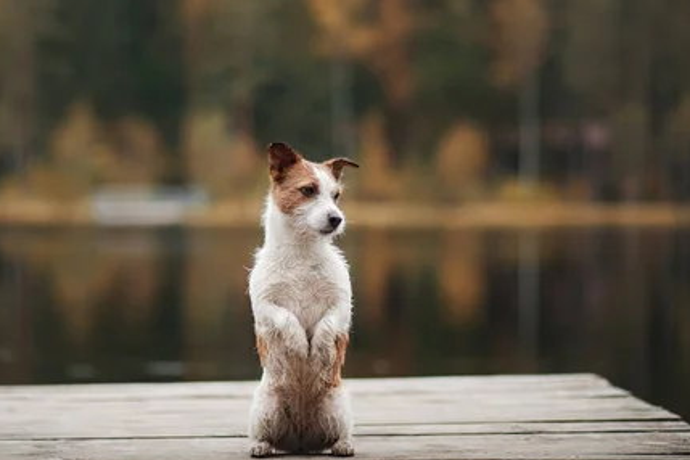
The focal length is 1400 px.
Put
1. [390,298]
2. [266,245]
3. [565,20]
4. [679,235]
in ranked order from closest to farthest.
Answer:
[266,245]
[390,298]
[679,235]
[565,20]

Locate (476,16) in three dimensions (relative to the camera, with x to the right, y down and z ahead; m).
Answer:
(4.47, -7.22, 47.16)

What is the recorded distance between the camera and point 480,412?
6.37 metres

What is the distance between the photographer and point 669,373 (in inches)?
602

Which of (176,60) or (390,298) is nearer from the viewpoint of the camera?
(390,298)

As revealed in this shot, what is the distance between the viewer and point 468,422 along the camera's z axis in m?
6.10

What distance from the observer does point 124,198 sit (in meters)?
47.1

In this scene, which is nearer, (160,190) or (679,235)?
(679,235)

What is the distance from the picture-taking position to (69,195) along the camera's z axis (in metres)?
46.0

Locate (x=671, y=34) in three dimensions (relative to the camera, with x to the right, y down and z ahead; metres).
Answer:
(11.40, -6.82, 48.63)

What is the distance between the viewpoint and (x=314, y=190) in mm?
5017

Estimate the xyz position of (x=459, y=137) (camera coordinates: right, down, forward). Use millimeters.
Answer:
(3721, -3014, 45451)

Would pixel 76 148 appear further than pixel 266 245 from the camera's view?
Yes

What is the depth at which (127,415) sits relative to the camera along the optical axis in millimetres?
6411

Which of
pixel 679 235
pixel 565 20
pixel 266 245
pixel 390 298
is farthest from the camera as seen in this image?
pixel 565 20

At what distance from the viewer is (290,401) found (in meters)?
5.22

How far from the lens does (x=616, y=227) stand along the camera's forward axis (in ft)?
149

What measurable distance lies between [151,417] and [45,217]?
135ft

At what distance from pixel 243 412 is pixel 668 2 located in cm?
4479

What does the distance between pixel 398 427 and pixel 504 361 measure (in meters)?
9.89

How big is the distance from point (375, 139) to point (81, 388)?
1632 inches

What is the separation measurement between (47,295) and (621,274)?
1091 centimetres

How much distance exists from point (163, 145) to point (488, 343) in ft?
109
